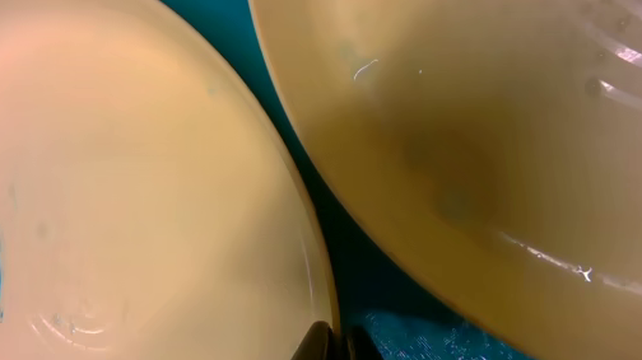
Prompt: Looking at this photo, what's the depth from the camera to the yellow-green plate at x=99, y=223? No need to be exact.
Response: About 131 millimetres.

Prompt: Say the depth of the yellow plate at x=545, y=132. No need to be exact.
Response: About 88 millimetres.

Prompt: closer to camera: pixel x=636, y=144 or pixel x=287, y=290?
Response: Pixel x=636, y=144.

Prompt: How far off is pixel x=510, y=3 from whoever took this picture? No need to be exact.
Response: About 88 millimetres.

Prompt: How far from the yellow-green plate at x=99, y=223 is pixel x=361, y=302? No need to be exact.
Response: About 85 millimetres.

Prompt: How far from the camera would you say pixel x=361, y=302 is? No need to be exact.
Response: About 106 millimetres.

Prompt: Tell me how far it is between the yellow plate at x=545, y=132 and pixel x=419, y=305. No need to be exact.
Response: About 50 millimetres.

